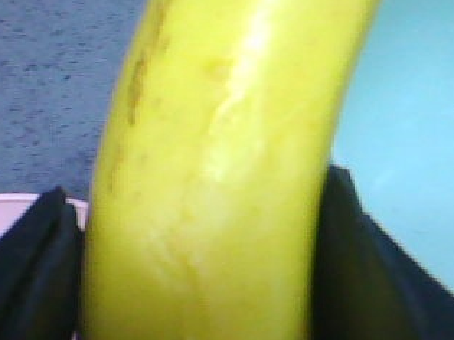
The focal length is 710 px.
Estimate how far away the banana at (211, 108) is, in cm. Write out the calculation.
True size ≈ 3.4 cm
Edge pixels: (117, 88), (332, 135)
Size in the image = √((332 − 117)² + (135 − 88)²) = 220 px
Distance from the camera = focal length × true size / size in the image = 710 × 3.4 / 220 = 11.0 cm
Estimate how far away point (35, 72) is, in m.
0.362
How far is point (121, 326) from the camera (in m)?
0.102
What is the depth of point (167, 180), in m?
0.100
